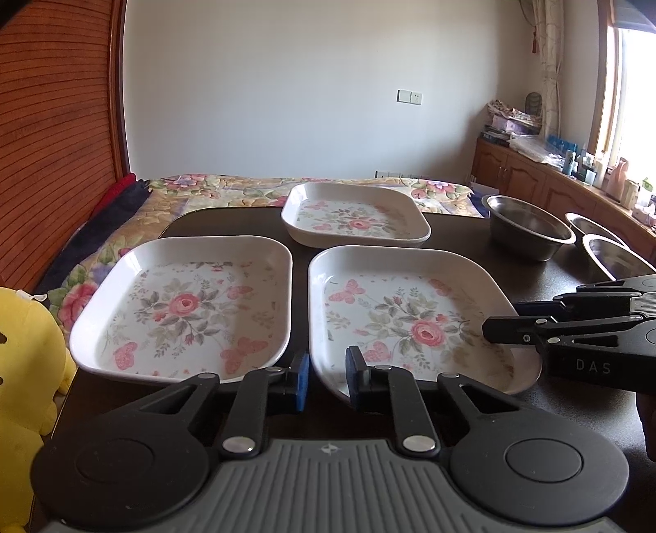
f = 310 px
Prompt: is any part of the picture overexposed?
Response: yes, the window at the right edge is blown out to white.

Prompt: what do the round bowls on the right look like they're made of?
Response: shiny metal, maybe stainless steel

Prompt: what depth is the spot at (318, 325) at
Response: approximately 0.174 m

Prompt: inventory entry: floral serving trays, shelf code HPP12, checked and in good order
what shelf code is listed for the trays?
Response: HPP12

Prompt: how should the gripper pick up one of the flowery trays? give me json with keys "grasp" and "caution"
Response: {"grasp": "pinch the raised rim on one side", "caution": "keep it level and don't bump the trays next to it"}

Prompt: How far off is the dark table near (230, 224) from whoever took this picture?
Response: approximately 0.303 m

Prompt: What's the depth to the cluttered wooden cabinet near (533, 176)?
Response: approximately 1.391 m

